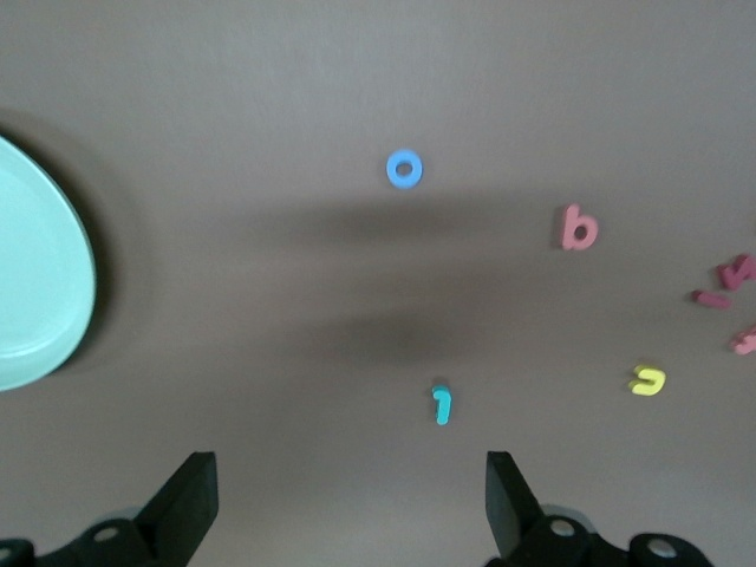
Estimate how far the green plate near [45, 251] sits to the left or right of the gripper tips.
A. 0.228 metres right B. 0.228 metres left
B

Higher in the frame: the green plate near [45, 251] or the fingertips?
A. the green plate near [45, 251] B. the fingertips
A

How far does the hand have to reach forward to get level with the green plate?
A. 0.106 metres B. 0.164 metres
B

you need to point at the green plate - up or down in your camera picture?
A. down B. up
B

